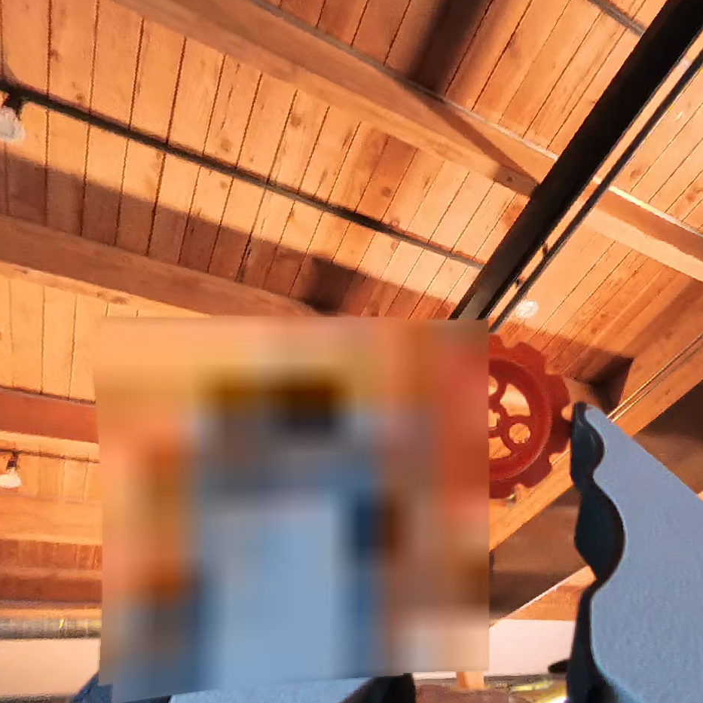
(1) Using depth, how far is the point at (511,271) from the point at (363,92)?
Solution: It's about 90.4 cm.
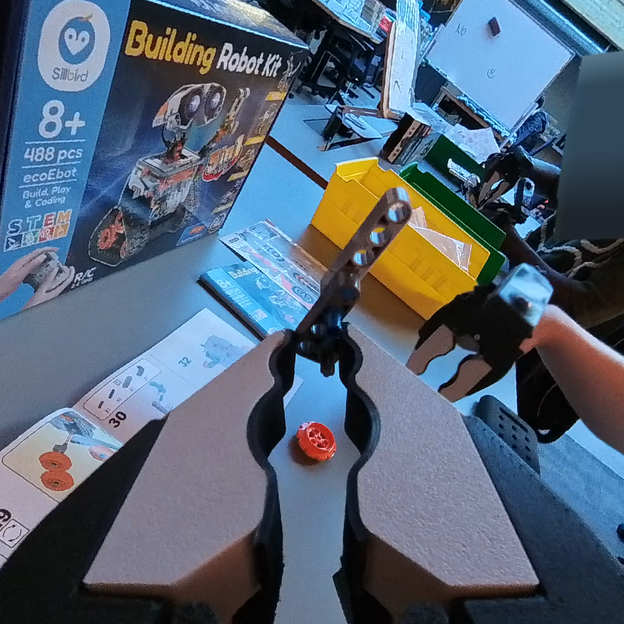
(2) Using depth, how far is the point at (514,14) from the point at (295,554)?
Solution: It's about 420.2 cm.
